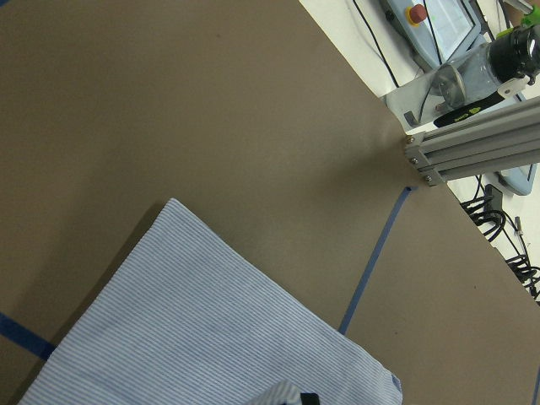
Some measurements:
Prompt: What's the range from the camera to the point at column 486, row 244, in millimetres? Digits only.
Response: 575

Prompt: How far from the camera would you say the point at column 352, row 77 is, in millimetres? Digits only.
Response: 462

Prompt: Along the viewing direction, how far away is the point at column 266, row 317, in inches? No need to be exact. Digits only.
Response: 14

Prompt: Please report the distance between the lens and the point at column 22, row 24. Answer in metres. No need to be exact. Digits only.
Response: 0.28

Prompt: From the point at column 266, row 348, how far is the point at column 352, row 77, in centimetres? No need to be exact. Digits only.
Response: 32

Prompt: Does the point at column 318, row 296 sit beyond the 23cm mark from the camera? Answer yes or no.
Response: yes

